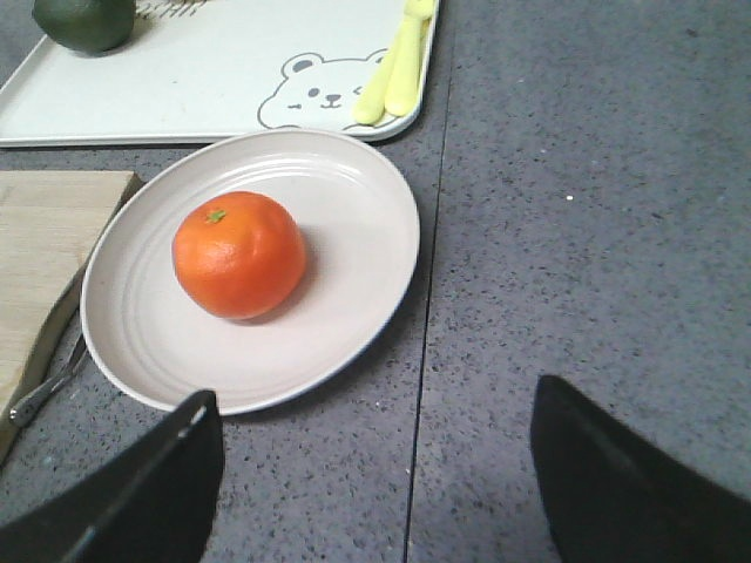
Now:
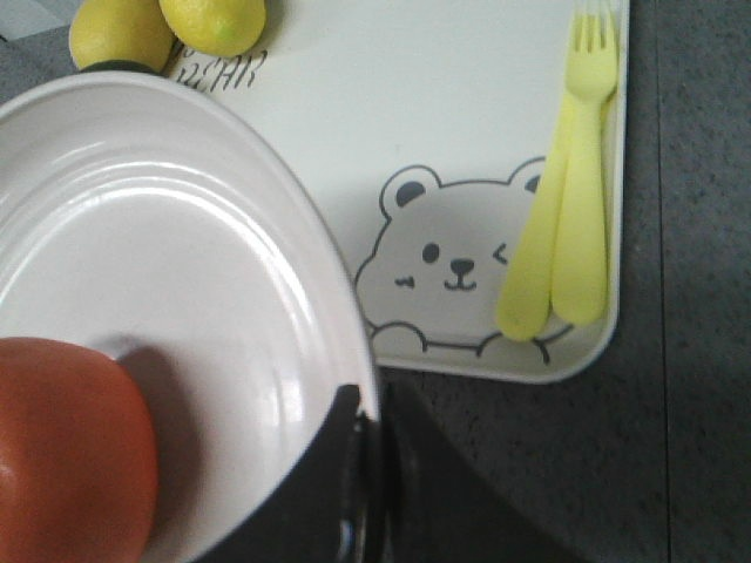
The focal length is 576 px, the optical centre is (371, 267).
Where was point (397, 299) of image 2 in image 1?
[288, 114]
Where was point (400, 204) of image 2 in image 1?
[295, 71]
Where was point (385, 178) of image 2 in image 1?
[286, 59]
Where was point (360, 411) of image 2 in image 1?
on the gripper
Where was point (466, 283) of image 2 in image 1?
[335, 104]
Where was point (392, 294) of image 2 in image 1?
[285, 113]
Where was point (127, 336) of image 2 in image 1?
out of view
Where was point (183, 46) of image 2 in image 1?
out of view
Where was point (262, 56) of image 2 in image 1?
[202, 2]
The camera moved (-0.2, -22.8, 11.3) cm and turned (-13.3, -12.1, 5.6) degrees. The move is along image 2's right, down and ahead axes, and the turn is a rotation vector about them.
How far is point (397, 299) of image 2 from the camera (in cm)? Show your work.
In image 1: (288, 114)
Lens distortion: small
Without the rotation = (288, 114) rotated by (13.3, 12.1, -5.6) degrees = (386, -35)
Disparity in y = -35 − 299 = -334 px
Pixels from centre = -35 − 267 = -302 px
Depth = (focal length × move down − pixels from centre × move ahead) / disparity = (576 × (-22.8) − (-302) × 11.3) / (-334) = (-13132.8 − (-3412.6)) / (-334) = -9720.2 / (-334) = 29.1 cm
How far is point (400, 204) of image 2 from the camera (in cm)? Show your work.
In image 1: (295, 71)
Lens distortion: small
Without the rotation = (295, 71) rotated by (13.3, 12.1, -5.6) degrees = (388, -88)
Disparity in y = -88 − 204 = -292 px
Pixels from centre = -88 − 267 = -355 px
Depth = (focal length × move down − pixels from centre × move ahead) / disparity = (576 × (-22.8) − (-355) × 11.3) / (-292) = (-13132.8 − (-4011.5)) / (-292) = -9121.3 / (-292) = 31.2 cm
